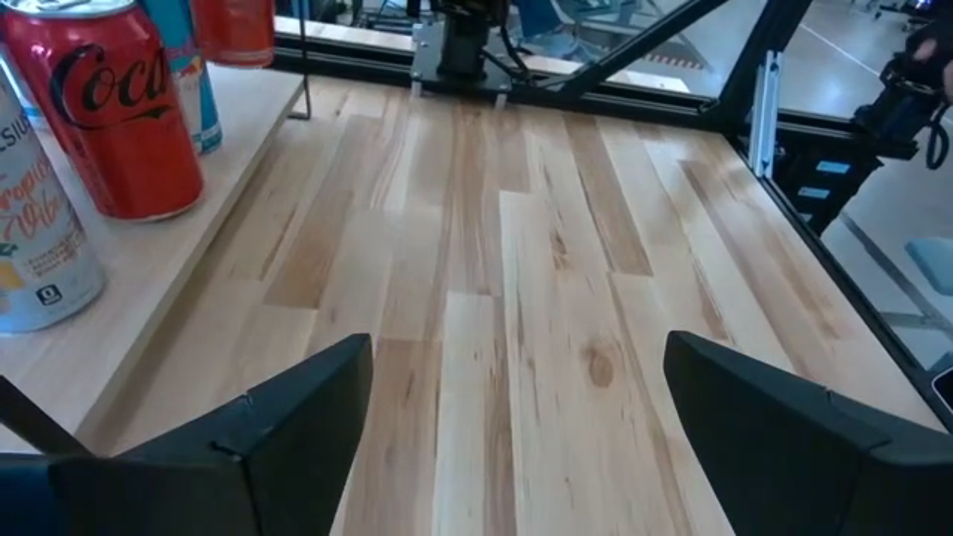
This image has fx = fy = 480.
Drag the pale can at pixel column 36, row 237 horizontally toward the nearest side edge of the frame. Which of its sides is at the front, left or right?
left
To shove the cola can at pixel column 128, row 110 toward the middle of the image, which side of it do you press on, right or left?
left
